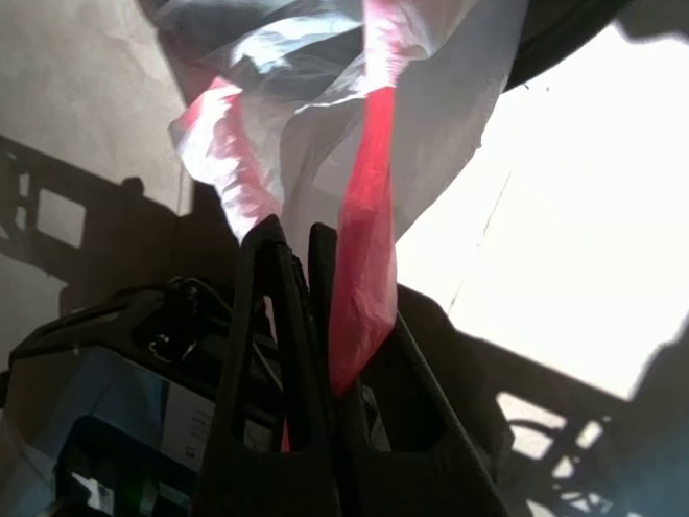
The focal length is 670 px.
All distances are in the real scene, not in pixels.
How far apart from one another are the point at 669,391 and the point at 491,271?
0.190 meters

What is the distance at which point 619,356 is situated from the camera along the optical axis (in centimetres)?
64.7

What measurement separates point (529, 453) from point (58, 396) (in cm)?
48.2

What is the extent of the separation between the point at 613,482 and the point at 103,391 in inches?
20.20

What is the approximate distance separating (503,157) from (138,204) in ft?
1.323

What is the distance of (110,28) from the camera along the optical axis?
655 mm

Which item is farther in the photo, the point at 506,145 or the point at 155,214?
the point at 155,214

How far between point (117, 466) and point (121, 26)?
42.4cm

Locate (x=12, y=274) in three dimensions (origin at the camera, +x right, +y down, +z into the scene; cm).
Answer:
(-47.8, 2.2, 90.6)

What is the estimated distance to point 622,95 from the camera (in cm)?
53.9

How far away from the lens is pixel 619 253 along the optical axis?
60.1 centimetres

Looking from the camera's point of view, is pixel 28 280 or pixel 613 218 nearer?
pixel 613 218

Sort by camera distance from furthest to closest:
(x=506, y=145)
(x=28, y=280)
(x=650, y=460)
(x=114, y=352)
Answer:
(x=28, y=280), (x=650, y=460), (x=506, y=145), (x=114, y=352)

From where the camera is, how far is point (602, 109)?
0.547 m

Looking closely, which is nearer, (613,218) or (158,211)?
(613,218)

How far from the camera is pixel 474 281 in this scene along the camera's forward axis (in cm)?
65.9

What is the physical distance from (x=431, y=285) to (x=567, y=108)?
0.209 meters

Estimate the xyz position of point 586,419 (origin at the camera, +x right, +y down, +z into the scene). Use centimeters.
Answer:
(23.0, 15.7, 69.1)

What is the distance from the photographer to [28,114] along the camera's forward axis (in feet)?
2.452

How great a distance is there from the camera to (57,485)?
630mm

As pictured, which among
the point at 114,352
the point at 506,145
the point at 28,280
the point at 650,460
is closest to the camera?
the point at 114,352

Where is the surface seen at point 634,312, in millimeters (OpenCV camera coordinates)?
(247, 47, 623)

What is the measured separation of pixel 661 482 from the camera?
0.695 metres
